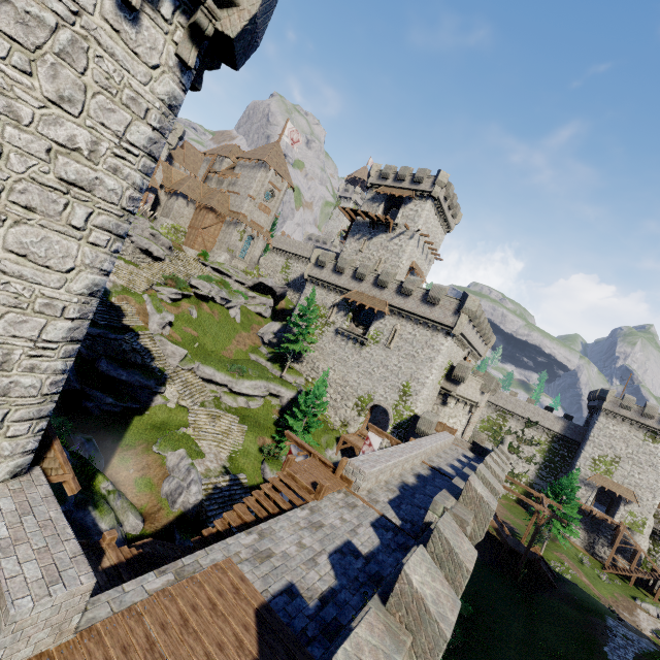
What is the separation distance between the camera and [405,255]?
140 ft

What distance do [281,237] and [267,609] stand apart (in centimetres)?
6325

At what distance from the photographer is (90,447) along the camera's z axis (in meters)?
20.6

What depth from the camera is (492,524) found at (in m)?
34.8

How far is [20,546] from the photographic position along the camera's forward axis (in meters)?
5.02

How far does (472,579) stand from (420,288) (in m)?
27.5

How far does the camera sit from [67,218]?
17.2 ft

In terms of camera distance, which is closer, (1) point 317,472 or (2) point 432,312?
(1) point 317,472

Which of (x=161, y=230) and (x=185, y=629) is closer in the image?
(x=185, y=629)

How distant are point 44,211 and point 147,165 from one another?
5.99ft

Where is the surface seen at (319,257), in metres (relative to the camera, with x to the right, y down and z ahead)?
(-1.37, -9.17, 41.62)

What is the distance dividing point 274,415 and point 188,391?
8364 mm

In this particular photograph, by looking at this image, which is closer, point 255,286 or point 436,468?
point 436,468

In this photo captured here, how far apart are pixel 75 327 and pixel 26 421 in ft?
6.00

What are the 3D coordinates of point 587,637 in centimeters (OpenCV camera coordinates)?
(1922, 2300, 2466)

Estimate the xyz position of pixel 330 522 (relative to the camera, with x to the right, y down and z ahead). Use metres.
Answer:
(0.02, 6.35, 10.90)

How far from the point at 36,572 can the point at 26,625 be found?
59 centimetres

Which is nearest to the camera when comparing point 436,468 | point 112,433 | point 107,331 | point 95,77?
point 95,77

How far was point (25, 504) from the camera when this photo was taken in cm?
571

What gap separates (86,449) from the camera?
66.9 feet

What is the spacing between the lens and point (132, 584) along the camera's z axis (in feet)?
20.5

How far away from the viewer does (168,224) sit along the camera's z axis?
4512 centimetres

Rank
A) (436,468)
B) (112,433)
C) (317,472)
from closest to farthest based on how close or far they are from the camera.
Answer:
(317,472), (436,468), (112,433)
